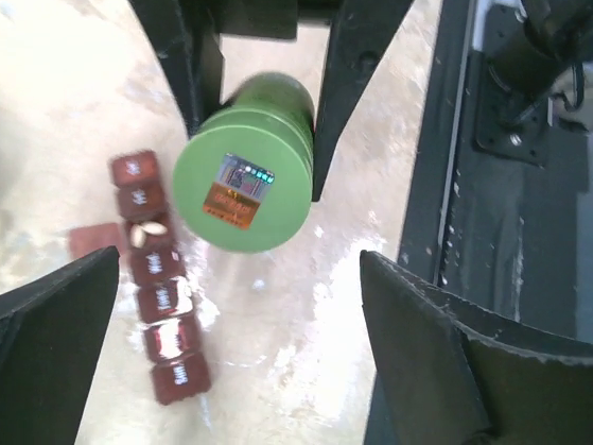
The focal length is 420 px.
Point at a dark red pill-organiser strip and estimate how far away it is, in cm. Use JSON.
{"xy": [181, 376], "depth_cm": 29.1}
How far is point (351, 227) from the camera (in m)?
0.366
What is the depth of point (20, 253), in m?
0.340
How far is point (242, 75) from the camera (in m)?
0.421
